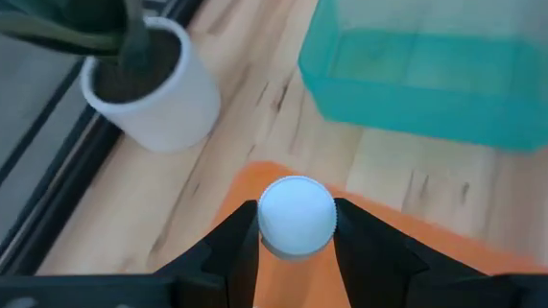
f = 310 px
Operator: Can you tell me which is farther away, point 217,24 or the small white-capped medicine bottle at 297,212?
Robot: point 217,24
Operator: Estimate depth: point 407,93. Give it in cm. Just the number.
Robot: 20.2
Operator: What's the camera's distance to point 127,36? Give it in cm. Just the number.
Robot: 19.9
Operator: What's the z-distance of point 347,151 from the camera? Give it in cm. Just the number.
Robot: 25.8
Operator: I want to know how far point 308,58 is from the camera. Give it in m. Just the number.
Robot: 0.238
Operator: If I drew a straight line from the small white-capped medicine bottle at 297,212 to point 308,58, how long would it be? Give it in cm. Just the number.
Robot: 16.8
